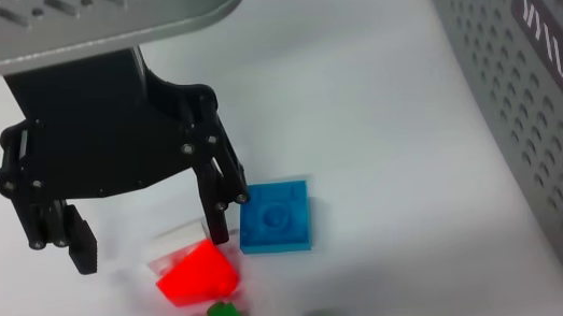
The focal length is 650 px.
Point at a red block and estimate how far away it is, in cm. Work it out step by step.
Pixel: (202, 276)
Edge pixels: (174, 303), (226, 259)
Apparent size = √((226 - 174)² + (303 - 259)²) = 68 px
True size ≈ 3.1 cm
Distance = focal length × true size / apparent size = 650 × 3.1 / 68 = 29.6 cm
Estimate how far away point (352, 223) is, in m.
0.296
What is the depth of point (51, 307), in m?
0.314
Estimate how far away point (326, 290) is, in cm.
28.5
